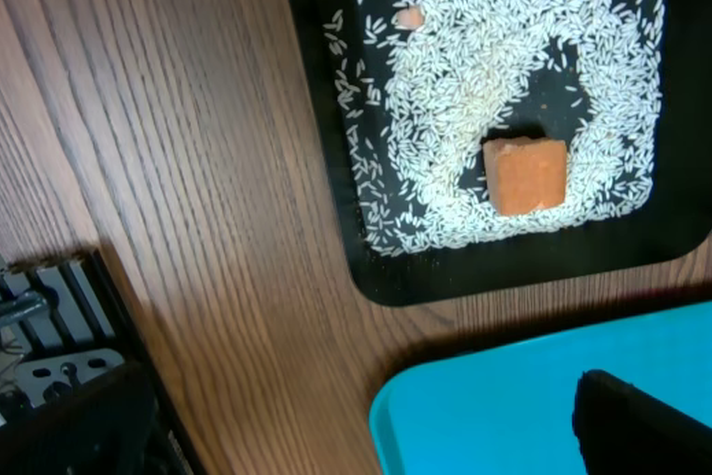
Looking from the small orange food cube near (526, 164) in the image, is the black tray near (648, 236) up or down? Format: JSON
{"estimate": "down"}
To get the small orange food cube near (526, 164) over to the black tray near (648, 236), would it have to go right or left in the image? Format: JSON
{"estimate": "right"}
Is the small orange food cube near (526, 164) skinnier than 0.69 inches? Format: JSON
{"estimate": false}
